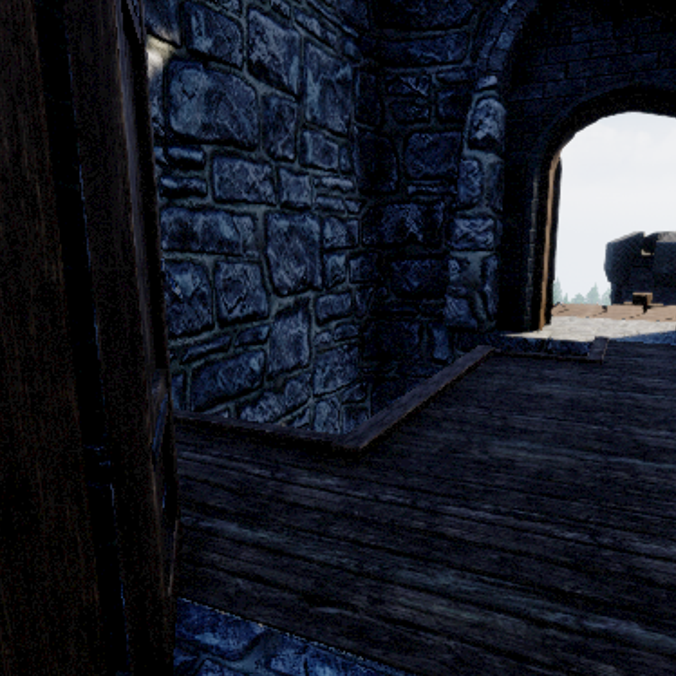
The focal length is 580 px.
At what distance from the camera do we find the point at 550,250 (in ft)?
25.2

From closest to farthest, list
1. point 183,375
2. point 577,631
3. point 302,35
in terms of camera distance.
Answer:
point 577,631 → point 183,375 → point 302,35

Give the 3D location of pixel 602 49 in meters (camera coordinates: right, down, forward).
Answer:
(3.02, -3.26, 6.66)

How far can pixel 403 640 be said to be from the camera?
165cm

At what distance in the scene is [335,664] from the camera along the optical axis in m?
1.59

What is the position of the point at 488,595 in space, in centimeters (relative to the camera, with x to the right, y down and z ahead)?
(50, 86, 186)

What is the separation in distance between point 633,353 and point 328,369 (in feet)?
11.0

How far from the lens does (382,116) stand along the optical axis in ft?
24.4

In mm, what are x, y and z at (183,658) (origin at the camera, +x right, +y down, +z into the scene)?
(-440, 920, 1624)

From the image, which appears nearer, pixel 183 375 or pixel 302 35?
pixel 183 375

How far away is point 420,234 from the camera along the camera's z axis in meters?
7.55

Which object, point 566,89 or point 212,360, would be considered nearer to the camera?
point 212,360

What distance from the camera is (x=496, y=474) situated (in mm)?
2851

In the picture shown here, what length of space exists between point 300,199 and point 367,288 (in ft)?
6.24

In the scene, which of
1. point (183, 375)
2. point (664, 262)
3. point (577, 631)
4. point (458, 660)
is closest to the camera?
point (458, 660)

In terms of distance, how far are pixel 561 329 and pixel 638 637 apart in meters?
6.37

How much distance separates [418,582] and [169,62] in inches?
159

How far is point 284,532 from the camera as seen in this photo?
2309 millimetres

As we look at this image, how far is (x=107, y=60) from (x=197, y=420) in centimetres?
267

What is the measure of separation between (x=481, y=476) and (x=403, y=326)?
5.08m

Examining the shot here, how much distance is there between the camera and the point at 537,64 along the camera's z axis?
6993mm

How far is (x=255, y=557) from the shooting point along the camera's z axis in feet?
6.97

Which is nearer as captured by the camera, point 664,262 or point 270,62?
point 270,62
